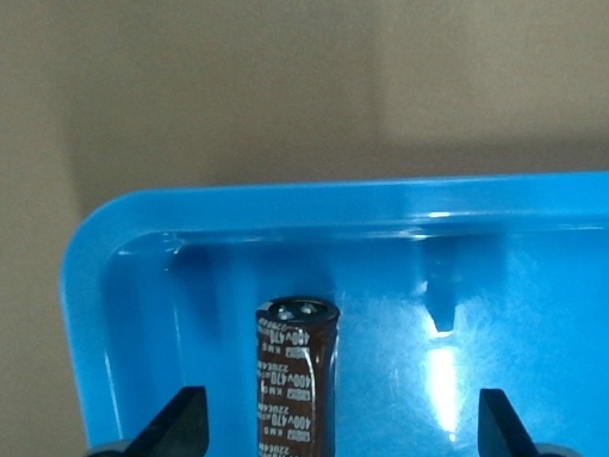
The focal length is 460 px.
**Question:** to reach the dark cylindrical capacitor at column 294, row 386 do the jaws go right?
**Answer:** no

